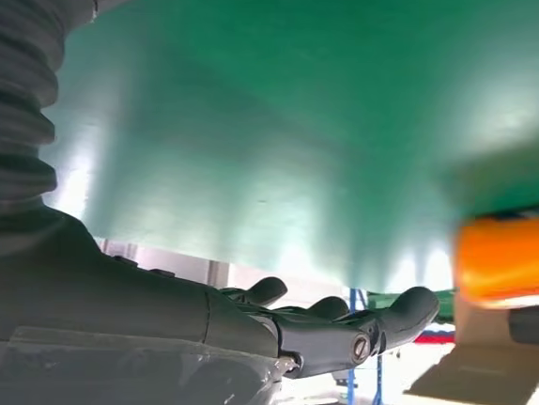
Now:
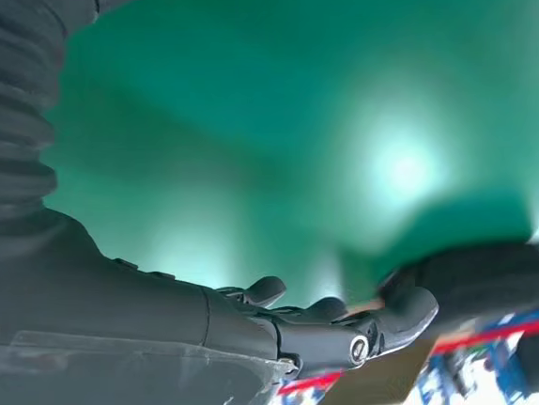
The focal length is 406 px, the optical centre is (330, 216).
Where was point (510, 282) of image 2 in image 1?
out of view
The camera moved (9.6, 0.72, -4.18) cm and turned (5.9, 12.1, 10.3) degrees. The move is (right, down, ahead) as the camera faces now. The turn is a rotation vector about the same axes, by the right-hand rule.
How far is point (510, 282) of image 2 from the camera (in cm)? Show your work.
Same point in image 1: out of view, so can't triangulate
Estimated depth ≈ 58.7 cm
